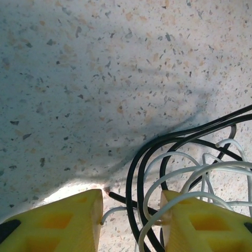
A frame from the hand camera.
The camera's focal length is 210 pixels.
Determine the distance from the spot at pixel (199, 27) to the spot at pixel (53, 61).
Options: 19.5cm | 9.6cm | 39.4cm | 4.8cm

9.6cm

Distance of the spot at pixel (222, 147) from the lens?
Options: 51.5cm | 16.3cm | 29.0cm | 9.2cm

16.3cm

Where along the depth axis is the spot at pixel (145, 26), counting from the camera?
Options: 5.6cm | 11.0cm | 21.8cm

11.0cm

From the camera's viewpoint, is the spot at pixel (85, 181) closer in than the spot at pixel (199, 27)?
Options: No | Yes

Yes

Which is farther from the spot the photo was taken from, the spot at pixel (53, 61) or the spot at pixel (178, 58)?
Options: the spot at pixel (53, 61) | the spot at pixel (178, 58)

the spot at pixel (178, 58)

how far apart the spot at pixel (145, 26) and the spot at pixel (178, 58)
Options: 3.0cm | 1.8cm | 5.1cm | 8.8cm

3.0cm

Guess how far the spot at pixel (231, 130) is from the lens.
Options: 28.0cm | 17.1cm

17.1cm

